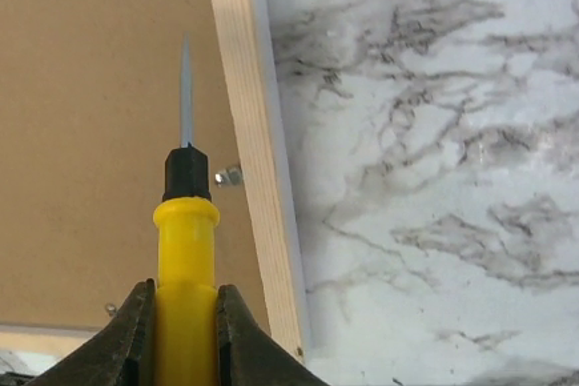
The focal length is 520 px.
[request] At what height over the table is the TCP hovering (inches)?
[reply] 4.4
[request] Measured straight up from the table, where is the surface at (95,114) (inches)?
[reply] 0.9
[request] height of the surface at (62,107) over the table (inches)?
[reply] 0.9
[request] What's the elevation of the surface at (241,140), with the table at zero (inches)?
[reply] 1.0
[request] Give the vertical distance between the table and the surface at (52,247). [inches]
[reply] 0.7
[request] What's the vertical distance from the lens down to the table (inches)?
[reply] 9.1
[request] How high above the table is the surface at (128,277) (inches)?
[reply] 0.6
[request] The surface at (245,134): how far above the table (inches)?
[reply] 1.0
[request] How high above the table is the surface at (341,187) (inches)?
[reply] 0.0
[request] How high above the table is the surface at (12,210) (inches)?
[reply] 0.7
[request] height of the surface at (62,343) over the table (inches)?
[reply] 0.7
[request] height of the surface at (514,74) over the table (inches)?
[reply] 0.0
